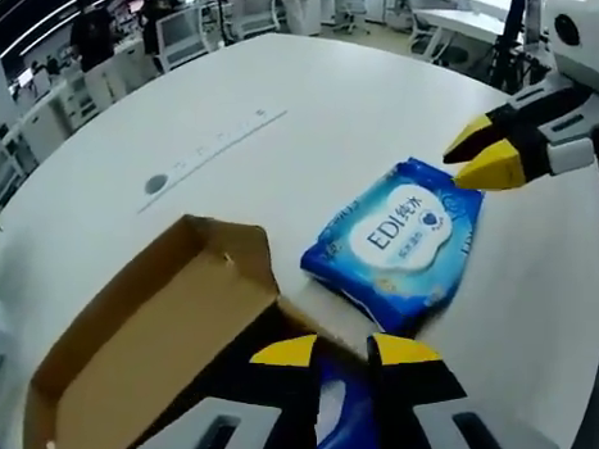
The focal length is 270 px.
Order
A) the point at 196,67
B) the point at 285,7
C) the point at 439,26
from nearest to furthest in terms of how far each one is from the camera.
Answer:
the point at 196,67
the point at 439,26
the point at 285,7

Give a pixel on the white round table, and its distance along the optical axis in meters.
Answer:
[248,104], 0.478 meters

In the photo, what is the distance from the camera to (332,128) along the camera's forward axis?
394 millimetres

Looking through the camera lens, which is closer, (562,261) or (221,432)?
(221,432)

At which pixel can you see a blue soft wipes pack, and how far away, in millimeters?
[395,239], 223 millimeters

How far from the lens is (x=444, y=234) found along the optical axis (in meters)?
0.222

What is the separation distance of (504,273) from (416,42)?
7.913 feet

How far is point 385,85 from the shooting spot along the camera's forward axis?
0.485 metres

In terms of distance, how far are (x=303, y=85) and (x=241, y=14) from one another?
280.5cm

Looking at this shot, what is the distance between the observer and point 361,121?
1.314 feet

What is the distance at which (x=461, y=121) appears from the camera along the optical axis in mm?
387

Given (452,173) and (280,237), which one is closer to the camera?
(280,237)

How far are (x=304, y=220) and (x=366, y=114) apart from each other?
0.237 metres

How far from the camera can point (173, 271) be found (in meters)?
0.252

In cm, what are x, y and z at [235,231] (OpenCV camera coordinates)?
(-4.1, 0.4, 16.8)

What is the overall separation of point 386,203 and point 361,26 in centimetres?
471.2

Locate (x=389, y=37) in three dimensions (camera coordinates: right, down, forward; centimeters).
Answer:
(124.7, -286.9, 328.3)

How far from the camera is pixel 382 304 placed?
7.26 inches

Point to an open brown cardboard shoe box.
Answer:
(145, 348)

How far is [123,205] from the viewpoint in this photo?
34.7 cm
